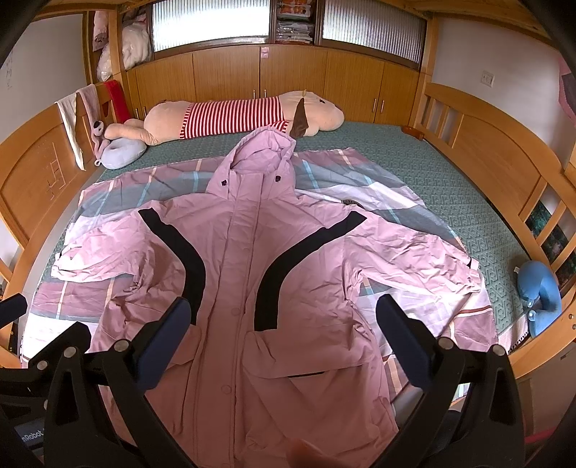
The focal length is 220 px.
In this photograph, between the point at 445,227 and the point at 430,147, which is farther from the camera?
the point at 430,147

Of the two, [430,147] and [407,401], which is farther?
[430,147]

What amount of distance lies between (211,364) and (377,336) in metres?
0.325

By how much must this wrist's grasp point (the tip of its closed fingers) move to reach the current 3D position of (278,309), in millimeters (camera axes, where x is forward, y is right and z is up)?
(281, -15, -108)

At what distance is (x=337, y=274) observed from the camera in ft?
1.506

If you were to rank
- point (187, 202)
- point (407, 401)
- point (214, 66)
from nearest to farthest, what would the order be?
point (407, 401) < point (187, 202) < point (214, 66)

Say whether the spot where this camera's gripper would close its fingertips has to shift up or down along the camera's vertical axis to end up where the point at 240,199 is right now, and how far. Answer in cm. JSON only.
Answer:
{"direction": "up", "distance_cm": 14.1}

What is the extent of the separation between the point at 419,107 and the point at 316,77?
0.823 m

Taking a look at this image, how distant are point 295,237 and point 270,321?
0.222 meters

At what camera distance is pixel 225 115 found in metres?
1.014

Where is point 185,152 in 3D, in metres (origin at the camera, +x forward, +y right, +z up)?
(0.909, -0.471, 0.389)

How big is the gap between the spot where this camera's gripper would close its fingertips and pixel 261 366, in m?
0.276

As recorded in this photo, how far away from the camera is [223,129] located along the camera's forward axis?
1.039 meters

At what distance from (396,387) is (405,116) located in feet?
5.826

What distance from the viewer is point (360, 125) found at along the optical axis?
1.280m

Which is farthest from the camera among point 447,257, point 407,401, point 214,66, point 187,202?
point 214,66

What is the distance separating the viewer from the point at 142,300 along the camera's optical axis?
0.370 m

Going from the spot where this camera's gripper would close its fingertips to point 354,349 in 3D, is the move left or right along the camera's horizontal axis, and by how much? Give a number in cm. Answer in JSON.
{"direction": "right", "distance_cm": 11.8}

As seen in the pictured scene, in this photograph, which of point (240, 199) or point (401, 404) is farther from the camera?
point (240, 199)

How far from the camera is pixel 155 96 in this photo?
1000mm

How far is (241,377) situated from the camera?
0.318 meters

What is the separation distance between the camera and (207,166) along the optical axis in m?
0.816

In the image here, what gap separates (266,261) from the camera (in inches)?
19.42

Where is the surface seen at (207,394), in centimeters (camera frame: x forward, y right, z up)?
(28.9, -13.4, -27.3)

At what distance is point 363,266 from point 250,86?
4.060 feet

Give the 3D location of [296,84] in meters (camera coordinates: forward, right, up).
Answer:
(1.146, 0.068, 0.946)

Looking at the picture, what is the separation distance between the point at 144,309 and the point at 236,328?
0.193 metres
